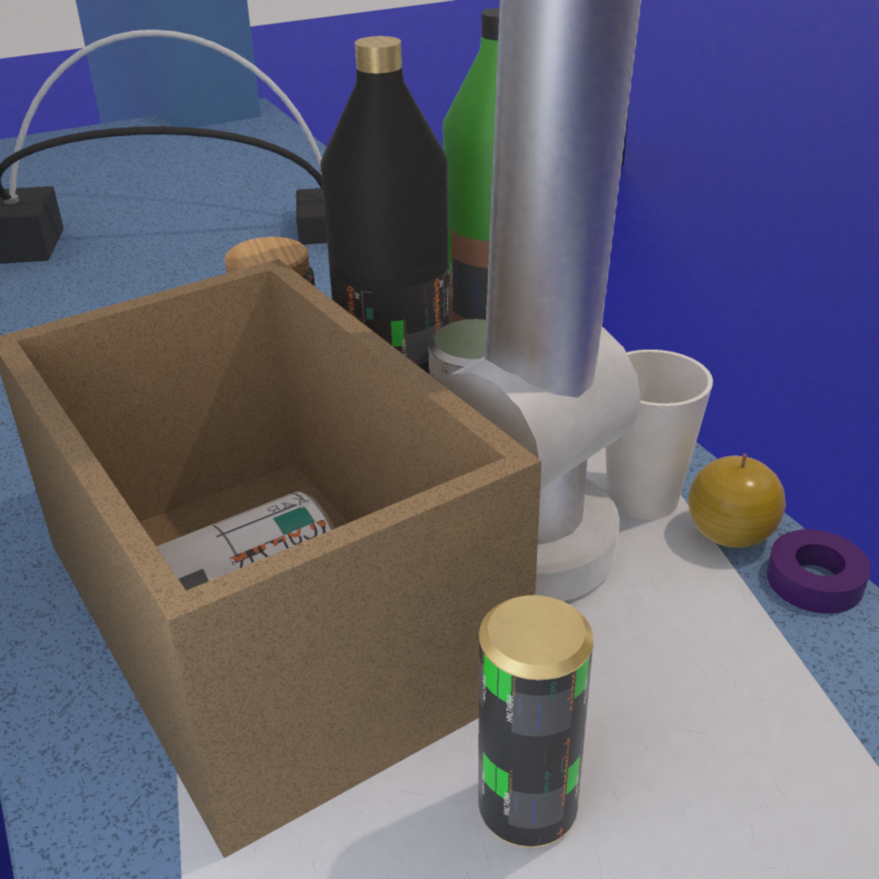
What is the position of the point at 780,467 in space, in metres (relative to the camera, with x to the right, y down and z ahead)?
(0.636, 0.052, 1.916)

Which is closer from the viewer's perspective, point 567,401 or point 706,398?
point 567,401

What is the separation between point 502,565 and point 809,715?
0.213 meters

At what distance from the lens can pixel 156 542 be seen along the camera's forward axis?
73.4 cm

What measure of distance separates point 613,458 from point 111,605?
1.165 ft

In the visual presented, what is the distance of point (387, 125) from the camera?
67.2cm

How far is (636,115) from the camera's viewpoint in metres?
3.659

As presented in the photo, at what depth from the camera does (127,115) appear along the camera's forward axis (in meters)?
1.866

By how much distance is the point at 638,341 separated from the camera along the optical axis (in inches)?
91.20

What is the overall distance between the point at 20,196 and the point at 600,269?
32.48 inches

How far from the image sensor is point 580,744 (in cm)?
50.1

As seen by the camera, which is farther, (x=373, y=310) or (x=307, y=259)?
(x=307, y=259)

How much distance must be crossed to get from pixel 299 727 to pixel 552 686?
13.7cm

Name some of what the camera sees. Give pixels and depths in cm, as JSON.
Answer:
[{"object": "can", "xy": [532, 717], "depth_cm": 47.1}]

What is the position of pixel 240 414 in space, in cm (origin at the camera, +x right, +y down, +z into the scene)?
(-14.7, -1.9, 75.8)

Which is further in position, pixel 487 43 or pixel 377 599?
pixel 487 43

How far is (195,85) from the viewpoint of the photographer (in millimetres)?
1490

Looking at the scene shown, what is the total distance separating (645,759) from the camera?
57.6cm
